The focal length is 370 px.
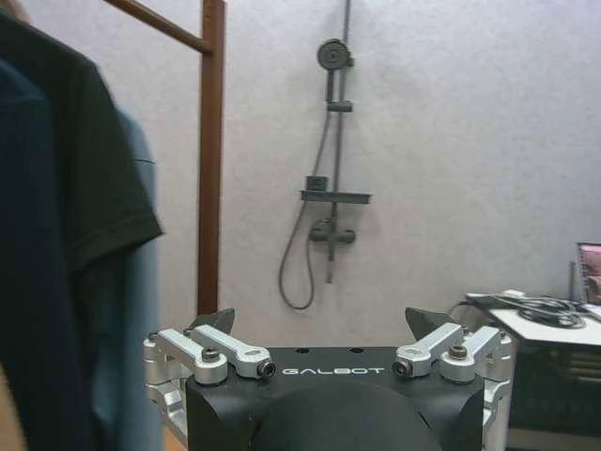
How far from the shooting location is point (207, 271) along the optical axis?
0.81m

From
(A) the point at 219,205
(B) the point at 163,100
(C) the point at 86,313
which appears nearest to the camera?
(C) the point at 86,313

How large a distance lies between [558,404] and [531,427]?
0.423 feet

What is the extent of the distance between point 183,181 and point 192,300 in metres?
0.53

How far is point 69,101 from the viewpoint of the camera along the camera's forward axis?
30.1 cm

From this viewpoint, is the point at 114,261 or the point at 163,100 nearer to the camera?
the point at 114,261

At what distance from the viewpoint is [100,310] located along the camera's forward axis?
0.34 m

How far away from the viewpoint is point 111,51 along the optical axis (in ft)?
5.26

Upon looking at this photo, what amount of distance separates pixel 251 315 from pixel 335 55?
111.9 cm

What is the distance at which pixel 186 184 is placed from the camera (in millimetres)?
1629

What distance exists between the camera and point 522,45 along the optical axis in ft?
4.79

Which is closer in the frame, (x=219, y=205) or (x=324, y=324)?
(x=219, y=205)

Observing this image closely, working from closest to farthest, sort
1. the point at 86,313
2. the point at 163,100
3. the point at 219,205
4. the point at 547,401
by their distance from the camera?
the point at 86,313, the point at 219,205, the point at 547,401, the point at 163,100

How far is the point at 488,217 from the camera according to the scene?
5.027 feet

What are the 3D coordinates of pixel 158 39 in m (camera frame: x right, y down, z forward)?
(-0.619, -0.820, 1.573)

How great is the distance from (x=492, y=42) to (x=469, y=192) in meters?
0.60

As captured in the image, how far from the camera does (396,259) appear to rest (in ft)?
5.18

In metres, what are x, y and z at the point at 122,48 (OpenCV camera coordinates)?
(-0.786, -0.797, 1.599)

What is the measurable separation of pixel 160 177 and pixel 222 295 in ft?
1.91

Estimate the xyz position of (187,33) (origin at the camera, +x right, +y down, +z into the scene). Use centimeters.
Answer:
(-21.6, -37.1, 69.0)

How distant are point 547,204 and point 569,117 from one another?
1.156 ft

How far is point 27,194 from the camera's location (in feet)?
0.89
